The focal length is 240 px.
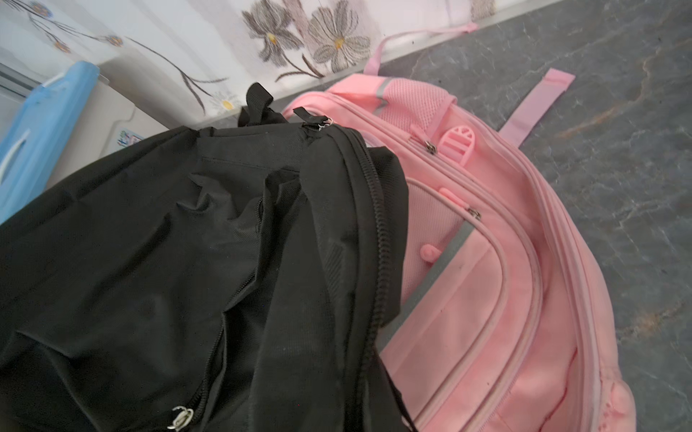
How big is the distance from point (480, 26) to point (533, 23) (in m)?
0.06

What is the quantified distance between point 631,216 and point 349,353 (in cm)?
27.5

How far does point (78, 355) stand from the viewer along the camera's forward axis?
0.770 ft

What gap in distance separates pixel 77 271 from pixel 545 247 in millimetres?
430

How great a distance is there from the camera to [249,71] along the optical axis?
17.91 inches

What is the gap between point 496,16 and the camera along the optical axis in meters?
0.32

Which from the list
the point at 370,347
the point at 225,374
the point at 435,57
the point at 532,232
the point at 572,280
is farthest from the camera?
the point at 435,57

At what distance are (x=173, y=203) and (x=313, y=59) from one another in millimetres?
317

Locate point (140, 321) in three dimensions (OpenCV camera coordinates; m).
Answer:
(-0.218, 0.107, 0.252)

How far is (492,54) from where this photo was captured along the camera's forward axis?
12.10 inches

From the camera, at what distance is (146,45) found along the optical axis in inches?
16.44

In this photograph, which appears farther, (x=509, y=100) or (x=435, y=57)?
(x=435, y=57)

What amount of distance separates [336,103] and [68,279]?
324 mm

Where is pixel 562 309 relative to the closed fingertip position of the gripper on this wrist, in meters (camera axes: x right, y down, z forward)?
(0.146, 0.013, 0.073)

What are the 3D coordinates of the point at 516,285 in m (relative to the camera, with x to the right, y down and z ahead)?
(0.123, 0.051, 0.179)

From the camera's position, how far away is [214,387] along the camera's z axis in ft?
0.73

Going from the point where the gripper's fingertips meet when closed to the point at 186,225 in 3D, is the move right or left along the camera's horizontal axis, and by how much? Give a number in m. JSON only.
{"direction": "left", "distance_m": 0.190}

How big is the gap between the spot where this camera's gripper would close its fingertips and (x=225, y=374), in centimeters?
19.9

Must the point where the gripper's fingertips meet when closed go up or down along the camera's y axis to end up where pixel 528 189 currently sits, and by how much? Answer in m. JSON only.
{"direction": "up", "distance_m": 0.066}

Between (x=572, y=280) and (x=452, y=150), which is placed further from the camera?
(x=452, y=150)

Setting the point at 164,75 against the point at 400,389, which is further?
the point at 164,75

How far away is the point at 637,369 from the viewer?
7.11 inches

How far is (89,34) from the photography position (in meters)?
0.41

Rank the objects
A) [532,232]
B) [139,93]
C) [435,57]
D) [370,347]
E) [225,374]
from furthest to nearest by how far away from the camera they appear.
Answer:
[139,93] > [435,57] > [225,374] > [532,232] > [370,347]

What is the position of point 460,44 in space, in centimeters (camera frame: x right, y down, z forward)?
(15.0, -21.2, 33.1)

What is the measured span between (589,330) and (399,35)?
0.40 m

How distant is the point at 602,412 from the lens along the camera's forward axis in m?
0.14
